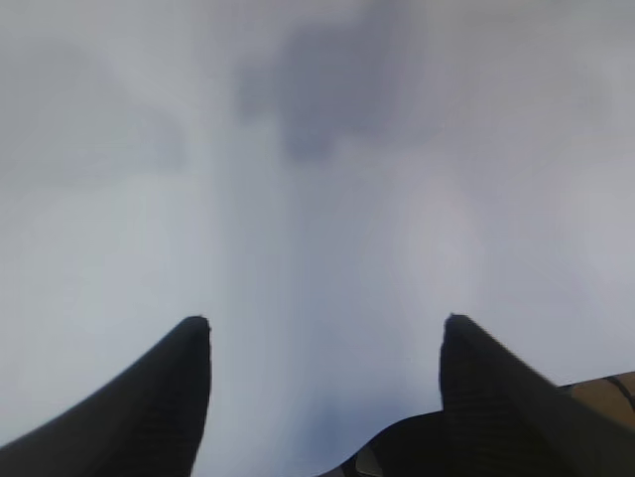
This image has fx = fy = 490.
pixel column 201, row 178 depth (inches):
10
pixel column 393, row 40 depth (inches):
10
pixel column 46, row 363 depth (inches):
9
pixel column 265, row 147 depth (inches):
10
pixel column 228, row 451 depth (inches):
10
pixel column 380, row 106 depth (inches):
10
